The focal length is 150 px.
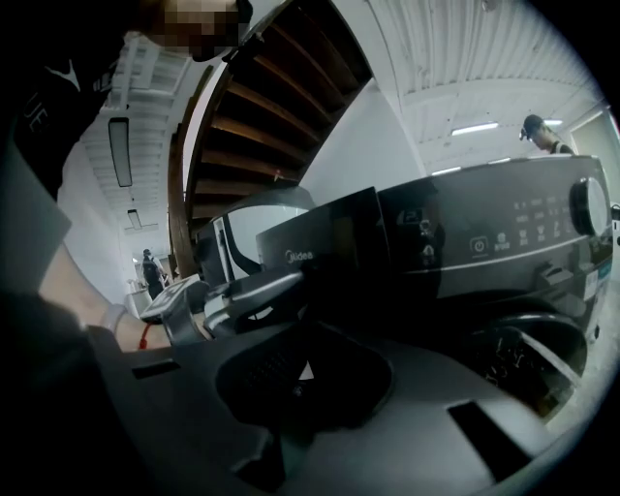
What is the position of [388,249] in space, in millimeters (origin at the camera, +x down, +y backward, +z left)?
(0, -143, -81)

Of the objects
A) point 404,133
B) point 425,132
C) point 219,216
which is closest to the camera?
point 219,216

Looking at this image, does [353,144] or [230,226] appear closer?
[230,226]

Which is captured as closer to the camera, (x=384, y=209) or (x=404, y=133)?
(x=384, y=209)

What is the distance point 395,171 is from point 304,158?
3.495ft

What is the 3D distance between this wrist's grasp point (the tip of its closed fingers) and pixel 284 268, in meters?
0.065

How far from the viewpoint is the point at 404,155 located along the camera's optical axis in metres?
1.235

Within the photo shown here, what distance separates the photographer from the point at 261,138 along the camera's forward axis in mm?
1082

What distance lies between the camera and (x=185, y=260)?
3.577 ft

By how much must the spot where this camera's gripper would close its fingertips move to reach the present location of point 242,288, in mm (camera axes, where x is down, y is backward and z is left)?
(-15, -26, 60)

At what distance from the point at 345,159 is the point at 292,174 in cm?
67.2

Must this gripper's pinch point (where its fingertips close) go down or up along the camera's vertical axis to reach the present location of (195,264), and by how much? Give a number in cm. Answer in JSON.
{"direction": "down", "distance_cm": 9.5}

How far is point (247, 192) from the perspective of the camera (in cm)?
142.6

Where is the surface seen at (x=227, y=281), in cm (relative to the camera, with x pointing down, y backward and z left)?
(14.5, -59.3, 37.6)

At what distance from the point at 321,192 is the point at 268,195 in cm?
131.2

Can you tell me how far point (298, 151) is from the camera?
5.029 feet

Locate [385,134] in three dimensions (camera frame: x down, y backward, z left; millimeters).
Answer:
(-1260, -1256, -807)

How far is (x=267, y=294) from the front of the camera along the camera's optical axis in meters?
0.138

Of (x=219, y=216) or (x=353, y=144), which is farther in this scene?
(x=353, y=144)

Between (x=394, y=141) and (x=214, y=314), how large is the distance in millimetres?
1928

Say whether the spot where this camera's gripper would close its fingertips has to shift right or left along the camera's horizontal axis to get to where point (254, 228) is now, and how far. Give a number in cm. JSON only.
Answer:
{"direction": "left", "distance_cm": 20.7}

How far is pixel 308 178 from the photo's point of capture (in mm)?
1763

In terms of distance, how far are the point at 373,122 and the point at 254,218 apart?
1.762 meters

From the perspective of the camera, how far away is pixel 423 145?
2722 mm

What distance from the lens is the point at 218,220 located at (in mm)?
582

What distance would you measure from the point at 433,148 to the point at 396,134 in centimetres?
301.8

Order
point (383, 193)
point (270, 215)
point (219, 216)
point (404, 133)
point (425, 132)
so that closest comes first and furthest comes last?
point (383, 193) → point (270, 215) → point (219, 216) → point (404, 133) → point (425, 132)
